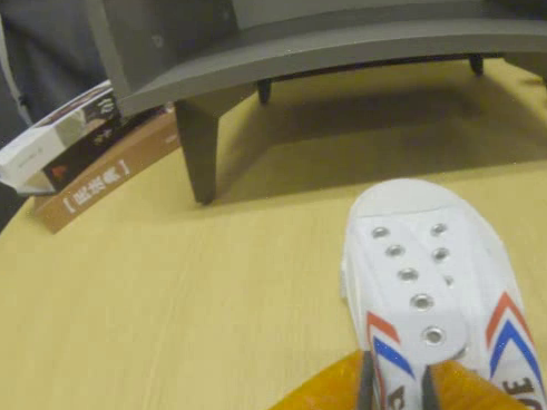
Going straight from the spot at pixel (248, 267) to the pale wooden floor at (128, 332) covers 10.4 cm.
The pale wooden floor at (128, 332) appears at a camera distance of 22.9 cm.
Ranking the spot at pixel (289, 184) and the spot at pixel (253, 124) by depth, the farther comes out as the spot at pixel (253, 124).
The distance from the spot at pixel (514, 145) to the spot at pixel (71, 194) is 48.8 cm.
